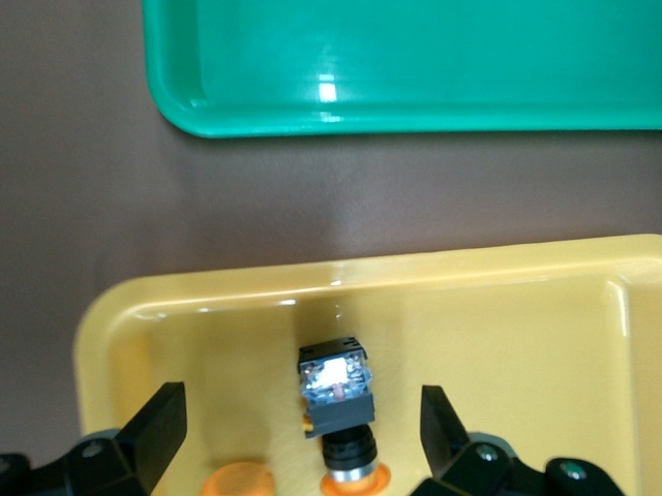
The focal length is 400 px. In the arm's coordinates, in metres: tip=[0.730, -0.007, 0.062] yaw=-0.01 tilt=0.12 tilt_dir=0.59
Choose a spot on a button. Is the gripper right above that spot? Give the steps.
Button: pixel (335, 391)
Where the gripper would land: (303, 363)
Offset right in the image ≈ 0.015 m
Offset up in the image ≈ -0.014 m
Image right, in the arm's axes = (cos(yaw), sin(yaw)) = (cos(-0.01), sin(-0.01)) = (1.000, -0.010)
Image up, in the arm's axes = (-sin(yaw), cos(yaw)) = (0.010, 1.000)
Move = offset right * image right + offset up * image up = 0.015 * (1.000, -0.010) + (-0.014) * (0.010, 1.000) = (0.015, -0.014) m
Goal = tip + move = (0.730, -0.007) + (0.015, -0.014) = (0.745, -0.021) m
Distance to move = sqrt(0.015^2 + (-0.014)^2) = 0.021 m
Lined up (within 0.02 m)? 0.021 >= 0.02, so no
